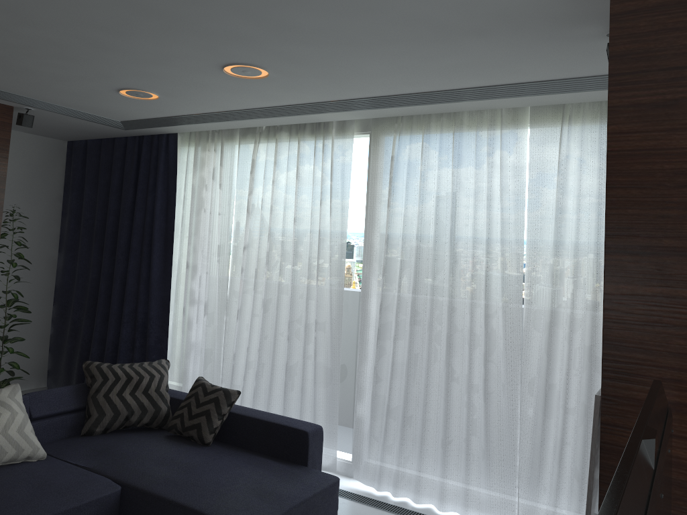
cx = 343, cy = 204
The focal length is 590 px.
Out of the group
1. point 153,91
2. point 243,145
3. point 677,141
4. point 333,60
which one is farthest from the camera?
point 243,145

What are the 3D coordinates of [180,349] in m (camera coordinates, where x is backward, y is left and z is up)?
(-5.13, 1.41, -1.26)

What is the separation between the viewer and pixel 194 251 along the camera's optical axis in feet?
16.7

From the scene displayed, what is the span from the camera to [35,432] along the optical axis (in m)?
3.63

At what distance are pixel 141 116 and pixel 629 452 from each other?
4291mm

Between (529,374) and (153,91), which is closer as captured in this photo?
(529,374)

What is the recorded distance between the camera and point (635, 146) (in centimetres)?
183

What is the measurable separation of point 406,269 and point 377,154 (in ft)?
2.75

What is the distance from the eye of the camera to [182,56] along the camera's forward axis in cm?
306

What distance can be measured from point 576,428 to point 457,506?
3.02ft

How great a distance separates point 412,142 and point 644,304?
8.07 feet

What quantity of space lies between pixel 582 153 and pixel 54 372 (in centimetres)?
521

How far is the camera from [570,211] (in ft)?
11.6

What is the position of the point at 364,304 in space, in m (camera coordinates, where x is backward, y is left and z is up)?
(-4.15, -0.15, -0.70)

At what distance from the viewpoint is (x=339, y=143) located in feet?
14.7

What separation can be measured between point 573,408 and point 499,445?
1.68ft

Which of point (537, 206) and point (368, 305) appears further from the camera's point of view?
point (368, 305)

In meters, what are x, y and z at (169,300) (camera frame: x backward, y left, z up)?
(-5.12, 1.50, -0.83)

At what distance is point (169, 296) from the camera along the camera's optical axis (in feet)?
16.8

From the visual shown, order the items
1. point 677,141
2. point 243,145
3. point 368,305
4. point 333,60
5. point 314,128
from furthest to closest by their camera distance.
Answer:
point 243,145, point 314,128, point 368,305, point 333,60, point 677,141

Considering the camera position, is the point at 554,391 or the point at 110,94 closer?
the point at 554,391

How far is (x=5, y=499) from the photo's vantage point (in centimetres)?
285

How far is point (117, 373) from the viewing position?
403 cm
